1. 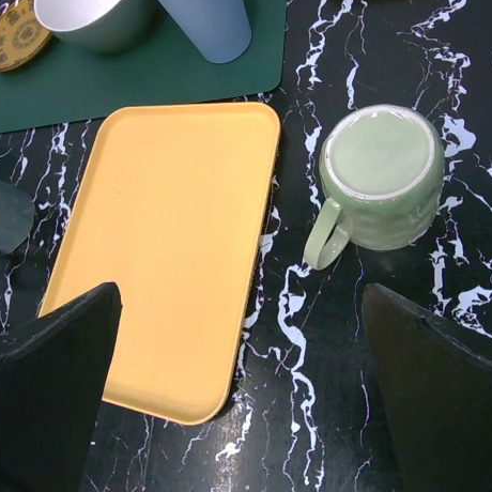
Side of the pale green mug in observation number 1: right.
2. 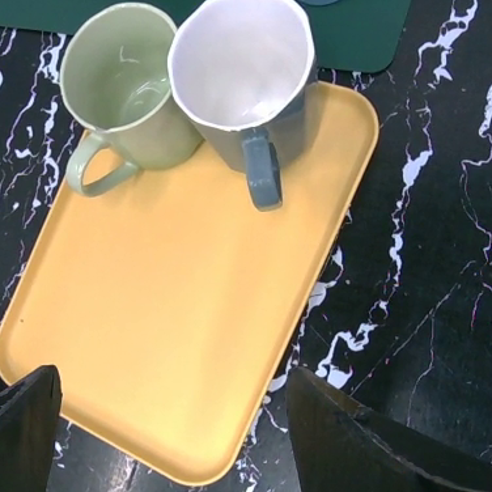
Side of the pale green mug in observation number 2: left.
